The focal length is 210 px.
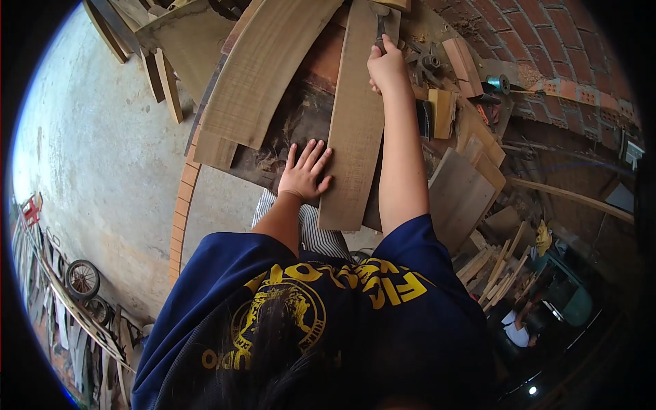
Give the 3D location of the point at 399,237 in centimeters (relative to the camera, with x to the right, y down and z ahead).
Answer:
(10.5, 4.9, 30.7)

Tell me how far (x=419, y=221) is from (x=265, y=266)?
0.737 ft

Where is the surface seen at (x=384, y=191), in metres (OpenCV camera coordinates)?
(0.089, -0.024, 0.335)

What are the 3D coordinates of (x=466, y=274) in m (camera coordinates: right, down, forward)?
(0.994, 0.502, 1.236)

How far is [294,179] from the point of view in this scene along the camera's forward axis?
0.475 metres

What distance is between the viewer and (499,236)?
1346 mm

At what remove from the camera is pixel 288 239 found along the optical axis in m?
0.308

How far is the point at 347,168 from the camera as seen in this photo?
0.501 m

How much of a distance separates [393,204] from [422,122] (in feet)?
0.993

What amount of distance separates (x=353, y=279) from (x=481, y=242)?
1560mm

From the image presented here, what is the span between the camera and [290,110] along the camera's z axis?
435mm

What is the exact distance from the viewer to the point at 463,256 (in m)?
1.986

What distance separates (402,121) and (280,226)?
0.243 meters

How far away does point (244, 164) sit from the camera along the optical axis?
469 mm

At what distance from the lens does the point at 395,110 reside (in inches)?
10.91

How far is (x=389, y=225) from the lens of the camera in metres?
0.336

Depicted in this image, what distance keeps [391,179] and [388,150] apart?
1.76 inches

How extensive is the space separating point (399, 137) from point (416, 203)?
10.2 centimetres
